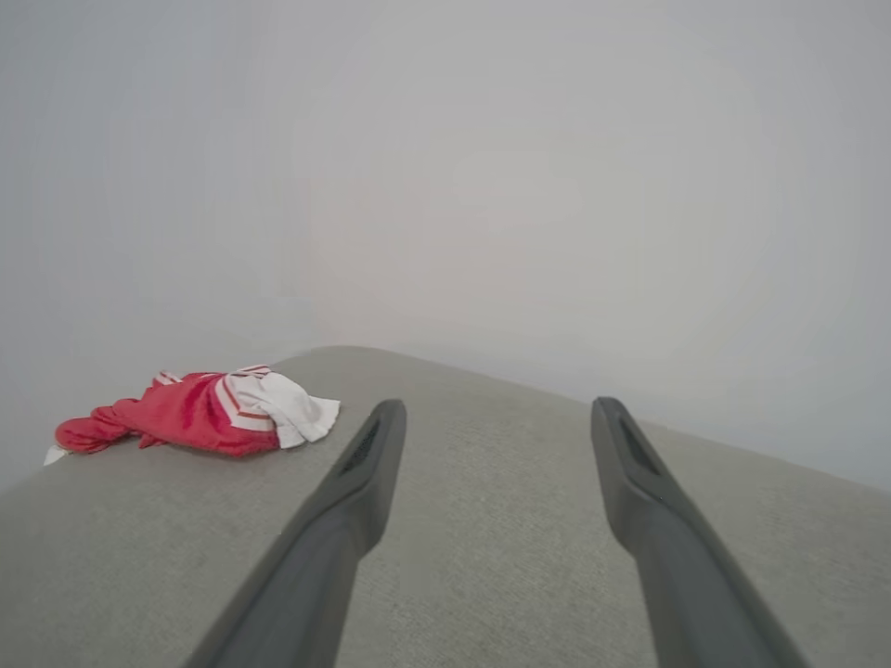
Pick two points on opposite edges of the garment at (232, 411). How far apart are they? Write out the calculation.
True size ≈ 29.1 cm
Endpoints: (62, 423), (338, 405)
Size in pixels = sqrt((338 - 62)^2 + (423 - 405)^2) = 277 px
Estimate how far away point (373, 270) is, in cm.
75.5
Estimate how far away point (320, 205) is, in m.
0.771
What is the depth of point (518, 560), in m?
0.286
